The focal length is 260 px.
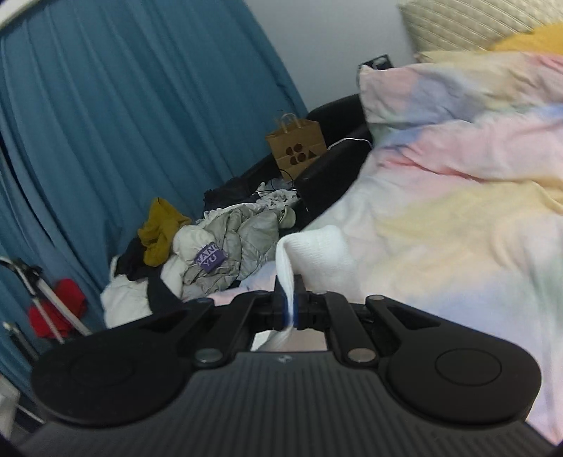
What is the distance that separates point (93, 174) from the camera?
1.014 m

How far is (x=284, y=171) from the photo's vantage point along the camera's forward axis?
1.222 metres

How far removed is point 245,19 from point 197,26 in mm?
277

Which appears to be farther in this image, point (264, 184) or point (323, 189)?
point (264, 184)

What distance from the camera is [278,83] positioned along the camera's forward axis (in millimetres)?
1309

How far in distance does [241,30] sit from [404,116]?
109.2 centimetres

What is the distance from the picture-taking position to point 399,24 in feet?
2.806

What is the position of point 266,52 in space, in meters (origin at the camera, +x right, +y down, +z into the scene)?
(-0.116, -0.935, 1.223)

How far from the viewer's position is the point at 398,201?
0.470 m

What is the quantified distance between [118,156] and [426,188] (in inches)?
50.10

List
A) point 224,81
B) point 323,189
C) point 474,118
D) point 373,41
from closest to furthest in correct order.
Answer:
1. point 474,118
2. point 323,189
3. point 373,41
4. point 224,81

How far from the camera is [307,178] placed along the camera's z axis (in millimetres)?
817

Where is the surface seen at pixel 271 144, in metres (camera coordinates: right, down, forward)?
(-0.074, -0.362, 1.177)

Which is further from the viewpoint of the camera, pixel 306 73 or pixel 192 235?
pixel 306 73

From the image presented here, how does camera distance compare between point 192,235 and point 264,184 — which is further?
point 264,184

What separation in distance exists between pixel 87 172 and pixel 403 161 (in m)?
1.342

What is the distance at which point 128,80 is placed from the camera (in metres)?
0.986

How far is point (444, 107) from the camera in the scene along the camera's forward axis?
532 mm

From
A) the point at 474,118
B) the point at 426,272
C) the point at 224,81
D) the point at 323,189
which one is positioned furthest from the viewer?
the point at 224,81

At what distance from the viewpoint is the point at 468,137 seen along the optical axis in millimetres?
420

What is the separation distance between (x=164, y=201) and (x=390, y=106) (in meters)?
0.942

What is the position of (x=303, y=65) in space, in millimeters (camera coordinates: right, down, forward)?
(88, -867, 1256)

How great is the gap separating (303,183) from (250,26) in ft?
3.477
